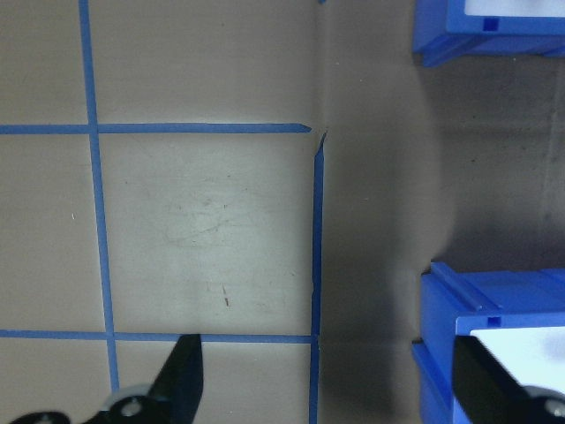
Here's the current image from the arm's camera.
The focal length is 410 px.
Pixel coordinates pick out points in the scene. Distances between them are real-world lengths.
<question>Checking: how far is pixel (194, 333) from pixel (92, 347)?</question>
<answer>~12.6 centimeters</answer>
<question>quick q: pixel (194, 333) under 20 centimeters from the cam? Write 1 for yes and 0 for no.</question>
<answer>0</answer>
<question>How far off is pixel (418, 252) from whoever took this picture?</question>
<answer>~45.0 centimeters</answer>
